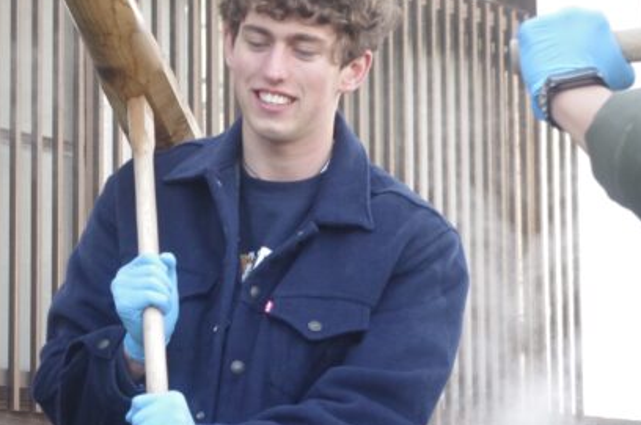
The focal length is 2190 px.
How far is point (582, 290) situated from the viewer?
32.4 ft

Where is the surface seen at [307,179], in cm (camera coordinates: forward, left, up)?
(426, 3, 6)

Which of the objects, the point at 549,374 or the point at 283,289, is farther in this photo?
the point at 549,374

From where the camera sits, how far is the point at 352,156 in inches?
168

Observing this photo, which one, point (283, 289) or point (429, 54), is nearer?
point (283, 289)

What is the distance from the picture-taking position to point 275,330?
13.4ft

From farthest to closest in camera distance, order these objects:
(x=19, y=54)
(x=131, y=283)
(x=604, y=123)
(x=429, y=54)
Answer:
1. (x=429, y=54)
2. (x=19, y=54)
3. (x=131, y=283)
4. (x=604, y=123)

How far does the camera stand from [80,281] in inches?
169

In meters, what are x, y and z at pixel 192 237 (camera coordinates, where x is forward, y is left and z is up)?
(4.25, 0.25, -0.05)

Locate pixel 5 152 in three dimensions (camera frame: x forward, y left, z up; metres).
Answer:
(6.70, 0.97, 0.18)

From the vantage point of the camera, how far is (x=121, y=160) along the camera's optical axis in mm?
7101

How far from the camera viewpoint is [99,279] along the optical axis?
4.29 metres

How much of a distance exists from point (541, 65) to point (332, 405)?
983mm

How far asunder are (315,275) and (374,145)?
420cm

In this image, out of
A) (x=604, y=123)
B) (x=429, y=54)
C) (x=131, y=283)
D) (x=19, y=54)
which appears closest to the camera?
(x=604, y=123)

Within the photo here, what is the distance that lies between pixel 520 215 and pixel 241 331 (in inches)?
203

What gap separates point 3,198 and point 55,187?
229 mm

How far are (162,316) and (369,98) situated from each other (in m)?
4.38

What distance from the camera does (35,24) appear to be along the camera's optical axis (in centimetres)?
677

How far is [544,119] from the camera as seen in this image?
11.0 ft

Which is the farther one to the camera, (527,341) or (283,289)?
(527,341)

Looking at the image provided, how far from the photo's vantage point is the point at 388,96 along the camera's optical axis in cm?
838

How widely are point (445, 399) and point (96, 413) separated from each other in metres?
4.47
